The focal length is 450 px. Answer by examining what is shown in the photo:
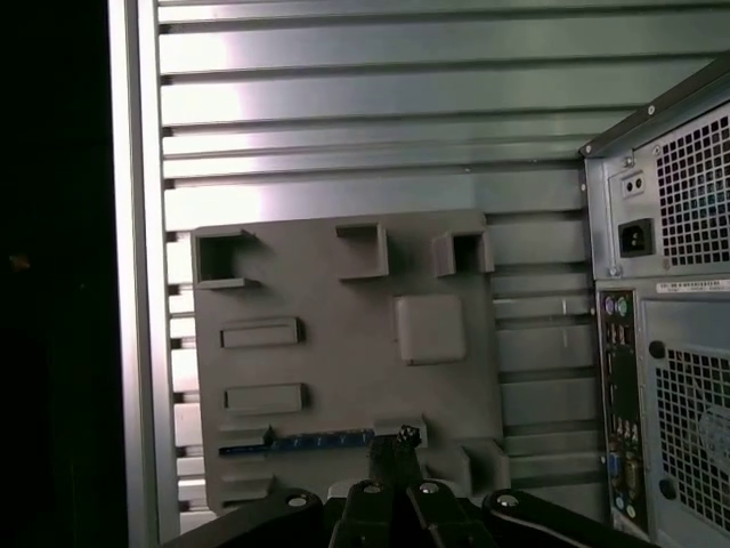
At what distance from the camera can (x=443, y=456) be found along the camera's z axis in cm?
32.7

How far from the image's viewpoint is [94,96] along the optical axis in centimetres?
113.8

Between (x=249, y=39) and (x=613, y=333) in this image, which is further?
(x=249, y=39)

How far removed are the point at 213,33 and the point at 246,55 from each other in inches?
1.22

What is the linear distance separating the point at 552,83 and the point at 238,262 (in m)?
0.274

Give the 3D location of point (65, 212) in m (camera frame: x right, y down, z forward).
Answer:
(-0.753, -0.170, 1.132)

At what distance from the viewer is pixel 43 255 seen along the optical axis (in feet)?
3.709

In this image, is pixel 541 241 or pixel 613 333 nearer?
pixel 613 333

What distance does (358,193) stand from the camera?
1.107 ft

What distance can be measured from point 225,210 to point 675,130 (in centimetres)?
29.6

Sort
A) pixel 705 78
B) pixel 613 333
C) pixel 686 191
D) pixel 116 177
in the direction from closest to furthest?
pixel 705 78
pixel 686 191
pixel 613 333
pixel 116 177

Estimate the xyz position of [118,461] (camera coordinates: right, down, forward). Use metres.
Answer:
(-0.607, 0.449, 1.107)

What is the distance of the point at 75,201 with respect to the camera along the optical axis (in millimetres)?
1132

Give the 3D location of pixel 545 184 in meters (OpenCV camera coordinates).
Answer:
(0.139, -0.073, 0.342)

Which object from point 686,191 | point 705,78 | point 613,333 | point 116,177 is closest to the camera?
point 705,78

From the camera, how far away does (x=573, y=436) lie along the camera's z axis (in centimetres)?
33.6

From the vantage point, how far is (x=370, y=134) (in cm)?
34.0

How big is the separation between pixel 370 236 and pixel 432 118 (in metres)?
0.105

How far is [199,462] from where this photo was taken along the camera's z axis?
0.328 meters

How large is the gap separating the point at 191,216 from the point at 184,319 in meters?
0.076

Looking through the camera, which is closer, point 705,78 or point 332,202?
point 705,78

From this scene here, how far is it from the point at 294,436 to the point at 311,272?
11.7 centimetres

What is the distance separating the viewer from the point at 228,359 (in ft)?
1.068
